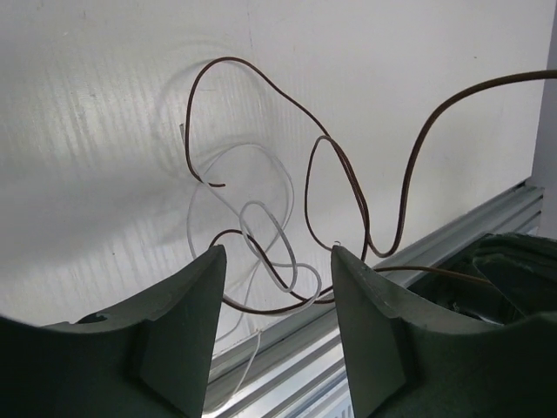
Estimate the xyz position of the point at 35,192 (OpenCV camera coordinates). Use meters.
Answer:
(-0.108, -0.011, 0.158)

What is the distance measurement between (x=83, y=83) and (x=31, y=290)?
4.04 inches

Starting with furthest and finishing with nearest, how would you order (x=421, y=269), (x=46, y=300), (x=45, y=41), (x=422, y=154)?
(x=421, y=269), (x=422, y=154), (x=46, y=300), (x=45, y=41)

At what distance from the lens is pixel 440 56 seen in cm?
32.1

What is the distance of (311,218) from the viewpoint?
0.26m

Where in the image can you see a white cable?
[277,228]

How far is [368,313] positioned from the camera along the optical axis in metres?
0.09

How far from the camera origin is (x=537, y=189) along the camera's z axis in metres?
0.59

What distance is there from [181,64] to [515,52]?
448 mm

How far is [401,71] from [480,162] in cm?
20.8

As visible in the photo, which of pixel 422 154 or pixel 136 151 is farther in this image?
pixel 422 154

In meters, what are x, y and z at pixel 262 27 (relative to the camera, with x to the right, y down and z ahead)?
(-0.004, -0.116, 0.205)

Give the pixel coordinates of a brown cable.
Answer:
(264, 77)

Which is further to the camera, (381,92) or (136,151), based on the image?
(381,92)

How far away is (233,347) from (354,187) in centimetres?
15.9

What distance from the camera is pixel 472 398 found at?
47 mm

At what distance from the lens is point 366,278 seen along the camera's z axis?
0.10 metres

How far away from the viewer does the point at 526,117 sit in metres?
0.48

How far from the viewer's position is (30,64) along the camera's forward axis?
0.483ft
